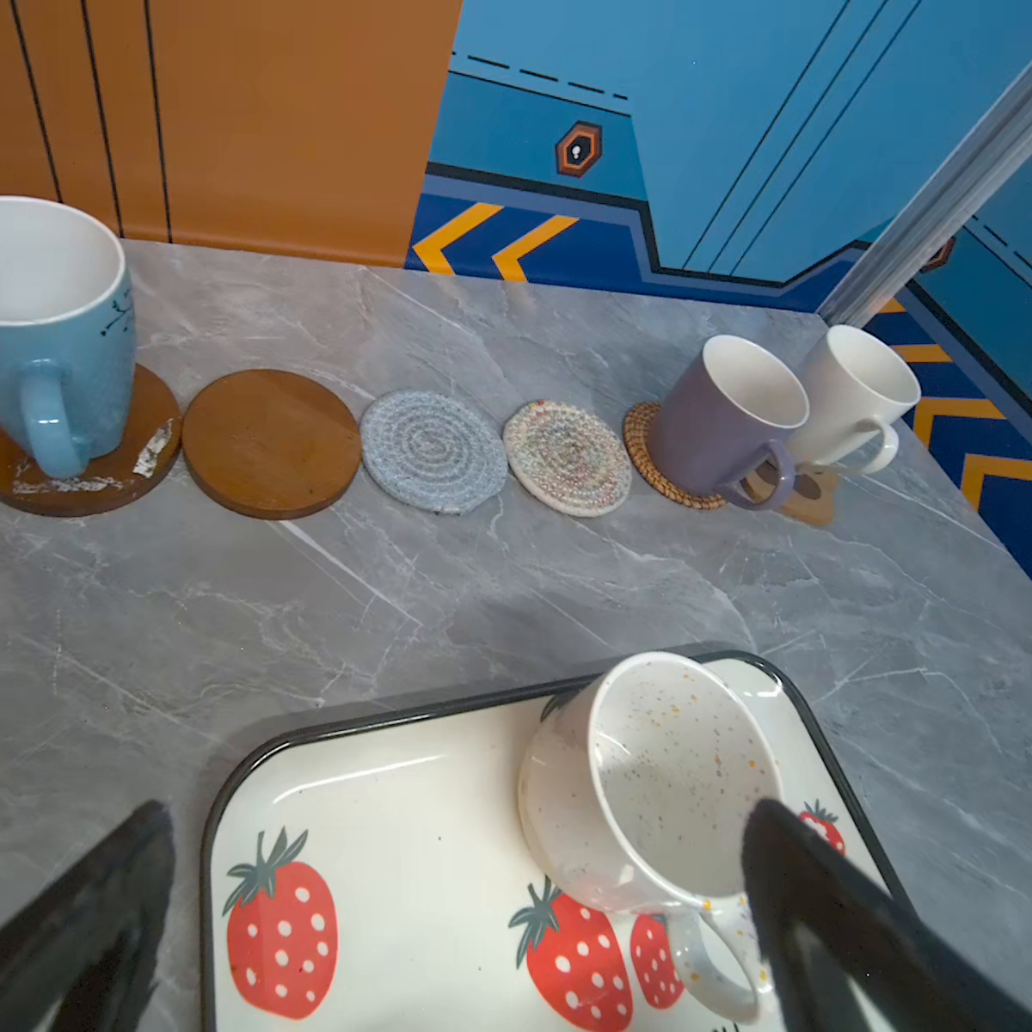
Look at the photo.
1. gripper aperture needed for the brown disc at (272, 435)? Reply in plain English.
The brown disc at (272, 435): about 10.7 centimetres.
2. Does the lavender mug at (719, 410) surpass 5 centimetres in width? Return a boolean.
True
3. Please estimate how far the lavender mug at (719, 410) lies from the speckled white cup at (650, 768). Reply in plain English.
About 22.9 centimetres apart.
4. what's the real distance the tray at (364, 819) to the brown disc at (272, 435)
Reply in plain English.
Approximately 21.7 centimetres.
